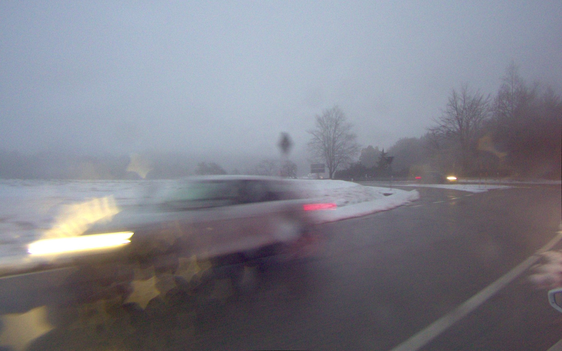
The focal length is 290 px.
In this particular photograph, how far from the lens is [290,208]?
4835 millimetres

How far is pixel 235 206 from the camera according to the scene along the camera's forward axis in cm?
426

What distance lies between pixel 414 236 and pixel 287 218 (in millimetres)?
4039

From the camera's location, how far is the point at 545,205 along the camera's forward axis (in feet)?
43.3

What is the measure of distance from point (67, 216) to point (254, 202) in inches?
247

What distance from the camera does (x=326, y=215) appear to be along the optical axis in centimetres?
534

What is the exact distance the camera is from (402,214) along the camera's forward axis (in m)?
10.9

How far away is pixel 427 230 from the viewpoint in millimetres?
7746

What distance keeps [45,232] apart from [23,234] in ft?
1.31

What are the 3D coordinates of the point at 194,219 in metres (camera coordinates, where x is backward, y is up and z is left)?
(-3.82, -0.53, 1.17)

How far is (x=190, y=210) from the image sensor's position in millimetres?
3997

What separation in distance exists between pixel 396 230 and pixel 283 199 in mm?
4347

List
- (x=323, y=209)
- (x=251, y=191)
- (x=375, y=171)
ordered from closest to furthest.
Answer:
(x=251, y=191) → (x=323, y=209) → (x=375, y=171)

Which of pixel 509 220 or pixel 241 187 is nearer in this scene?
pixel 241 187

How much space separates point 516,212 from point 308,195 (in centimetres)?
1035

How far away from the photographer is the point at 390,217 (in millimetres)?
10283

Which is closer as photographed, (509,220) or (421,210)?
(509,220)

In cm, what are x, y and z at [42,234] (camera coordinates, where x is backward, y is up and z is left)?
(-691, -131, 577)

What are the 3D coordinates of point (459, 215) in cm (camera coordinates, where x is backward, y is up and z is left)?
(-1047, -131, -640)

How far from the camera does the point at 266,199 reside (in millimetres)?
4614

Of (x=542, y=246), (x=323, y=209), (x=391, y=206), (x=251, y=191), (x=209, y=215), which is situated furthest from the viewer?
(x=391, y=206)

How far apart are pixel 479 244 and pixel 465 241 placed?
0.27 metres

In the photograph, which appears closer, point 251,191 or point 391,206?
point 251,191
